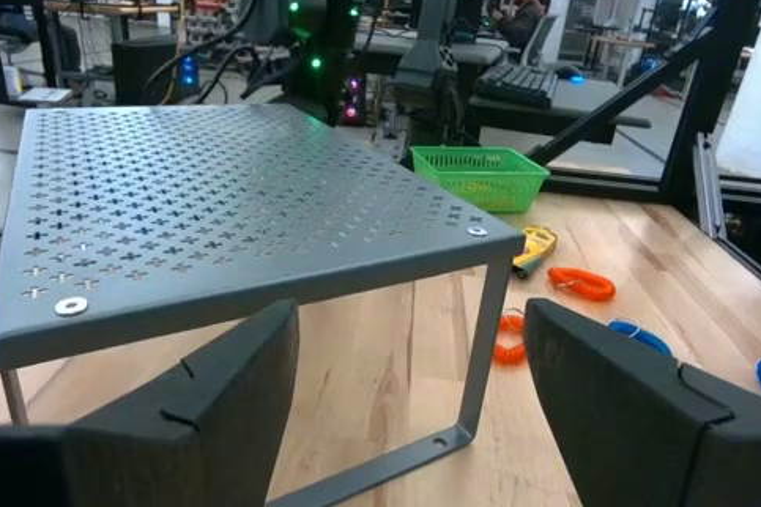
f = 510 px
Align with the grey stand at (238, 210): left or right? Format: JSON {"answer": "left"}
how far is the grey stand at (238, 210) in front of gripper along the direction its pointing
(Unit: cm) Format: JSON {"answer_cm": 12.7}
